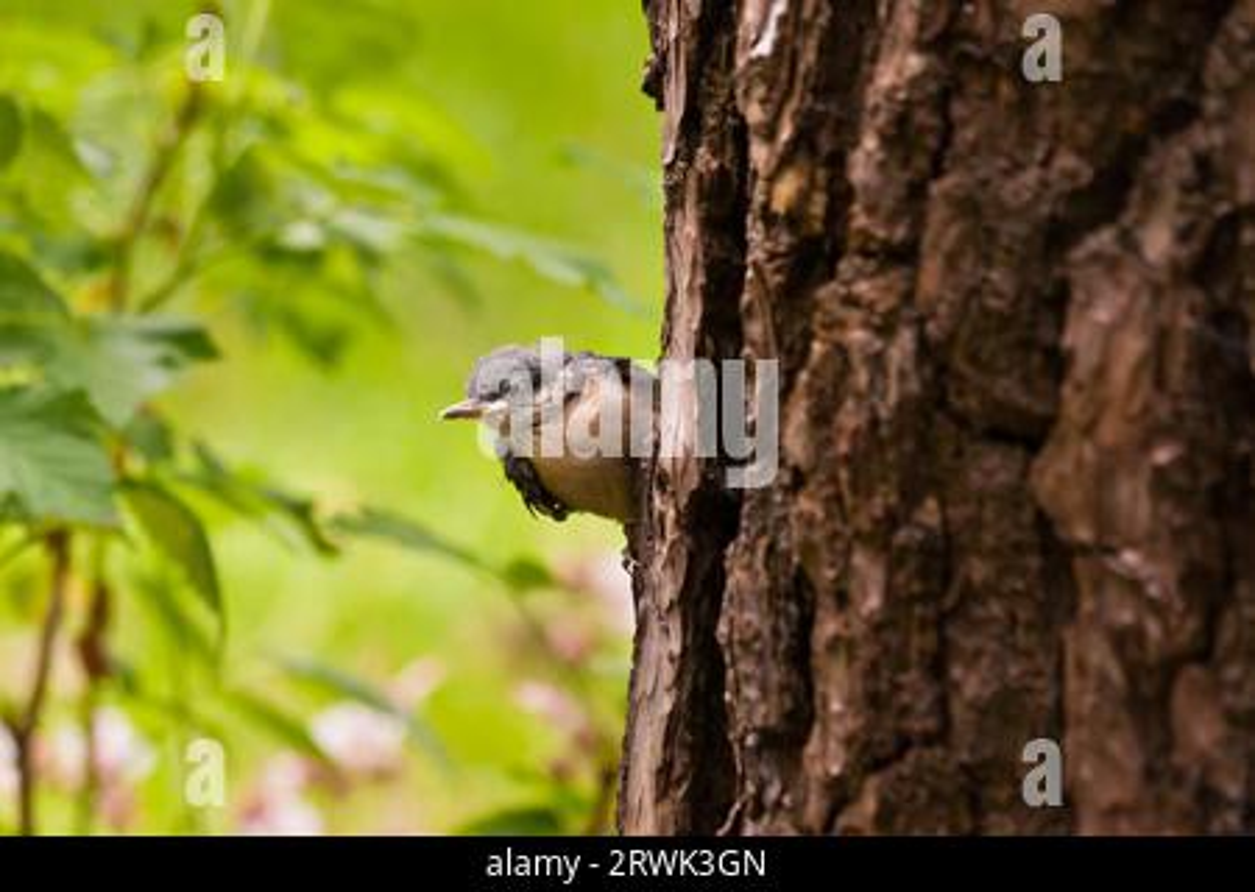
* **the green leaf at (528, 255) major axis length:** 8 cm
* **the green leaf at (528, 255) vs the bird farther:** the green leaf
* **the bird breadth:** 5 cm
